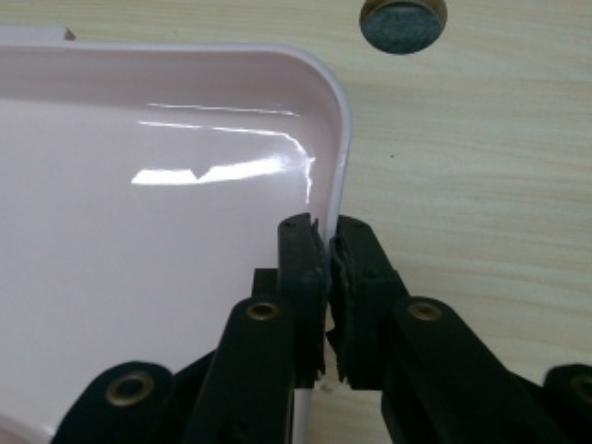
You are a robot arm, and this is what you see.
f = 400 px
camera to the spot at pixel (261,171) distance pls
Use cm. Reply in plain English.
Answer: Looking through the camera, the spot at pixel (261,171) is about 16.9 cm away.
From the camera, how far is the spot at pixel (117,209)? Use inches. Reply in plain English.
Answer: Seen from the camera, the spot at pixel (117,209) lies at a depth of 7.0 in.
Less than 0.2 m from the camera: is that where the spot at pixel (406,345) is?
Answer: yep
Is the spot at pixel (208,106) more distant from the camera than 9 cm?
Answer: yep
